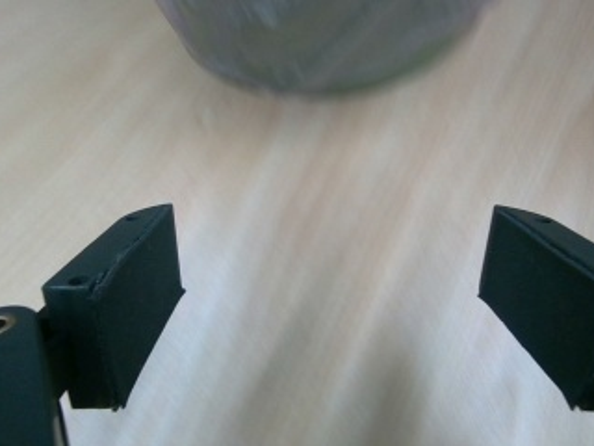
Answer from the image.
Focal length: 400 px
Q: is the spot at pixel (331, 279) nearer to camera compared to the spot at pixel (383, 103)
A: Yes.
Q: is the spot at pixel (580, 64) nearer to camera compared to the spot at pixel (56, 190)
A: No.
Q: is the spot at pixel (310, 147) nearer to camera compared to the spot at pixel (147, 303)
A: No.
